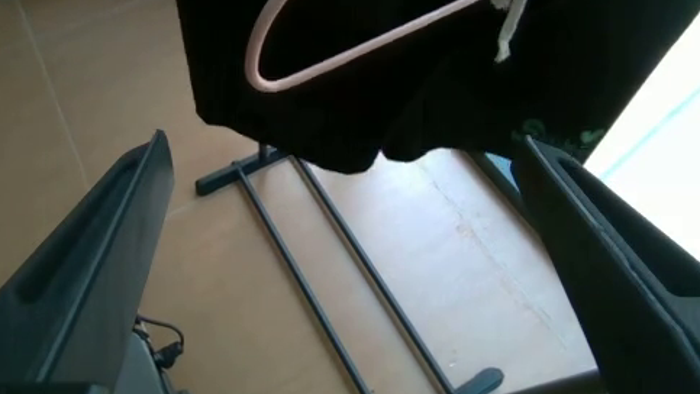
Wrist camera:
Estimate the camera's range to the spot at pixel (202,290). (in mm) 1082
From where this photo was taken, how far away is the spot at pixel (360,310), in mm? 1110
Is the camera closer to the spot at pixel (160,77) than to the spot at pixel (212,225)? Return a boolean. false
